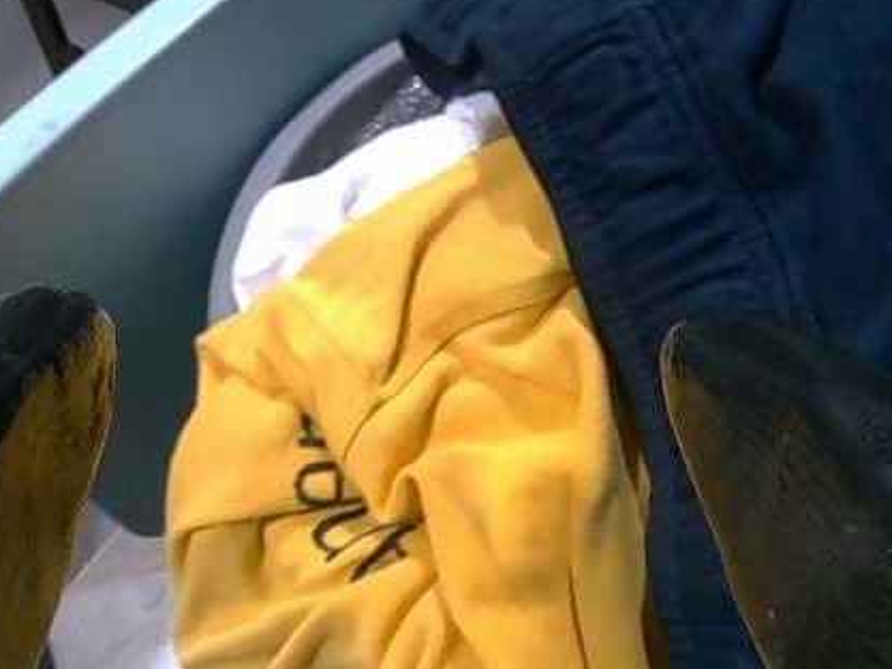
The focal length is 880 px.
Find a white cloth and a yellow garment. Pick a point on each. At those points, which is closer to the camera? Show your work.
White cloth: at (339, 197), depth ≈ 29.5 cm
Yellow garment: at (392, 488), depth ≈ 22.4 cm
Depths: 22.4 < 29.5
Answer: yellow garment
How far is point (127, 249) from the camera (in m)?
0.324
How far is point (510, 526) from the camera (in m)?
0.201
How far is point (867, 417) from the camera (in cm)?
7.0
